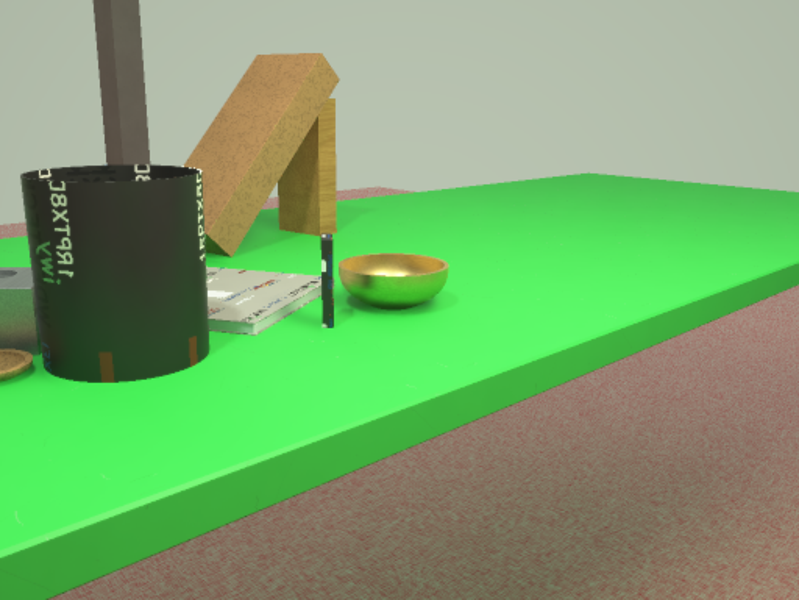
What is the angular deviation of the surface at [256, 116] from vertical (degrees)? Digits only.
43
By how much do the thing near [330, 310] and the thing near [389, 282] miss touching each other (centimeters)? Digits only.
2.4
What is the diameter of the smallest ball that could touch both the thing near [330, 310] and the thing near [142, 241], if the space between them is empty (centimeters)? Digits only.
8.8
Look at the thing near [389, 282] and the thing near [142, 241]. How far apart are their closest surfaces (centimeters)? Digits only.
12.7
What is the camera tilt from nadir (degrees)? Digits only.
75
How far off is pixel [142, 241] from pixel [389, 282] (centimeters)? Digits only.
21.0
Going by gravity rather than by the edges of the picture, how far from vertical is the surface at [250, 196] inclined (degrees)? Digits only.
0
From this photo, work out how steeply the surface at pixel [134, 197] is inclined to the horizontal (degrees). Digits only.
90
